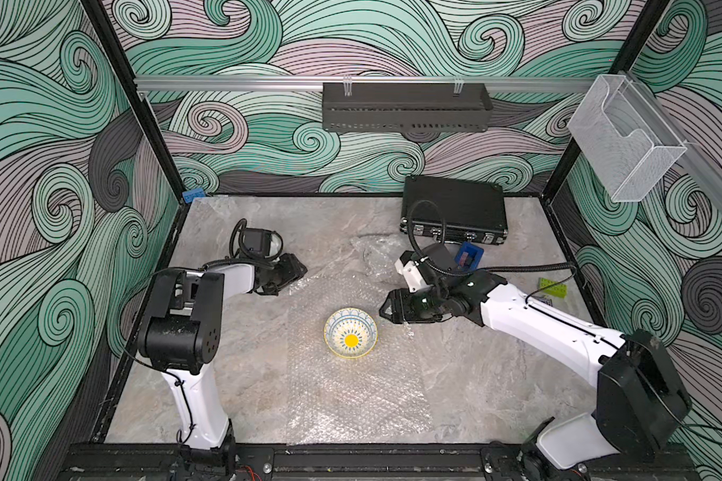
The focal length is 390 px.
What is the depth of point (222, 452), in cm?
65.0
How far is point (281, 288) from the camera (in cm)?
93.6
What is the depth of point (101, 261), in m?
0.889
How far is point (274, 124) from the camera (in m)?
1.095
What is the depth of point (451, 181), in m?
1.237
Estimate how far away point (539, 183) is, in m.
1.256
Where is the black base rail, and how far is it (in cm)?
(89, 465), 75.2 cm
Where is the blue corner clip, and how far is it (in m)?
(189, 196), 1.244 m
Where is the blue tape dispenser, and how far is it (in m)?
(468, 254), 1.007 m
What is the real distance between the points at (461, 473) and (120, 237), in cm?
93.2
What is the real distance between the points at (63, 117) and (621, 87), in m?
1.226
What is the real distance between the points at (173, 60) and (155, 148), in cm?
27.2
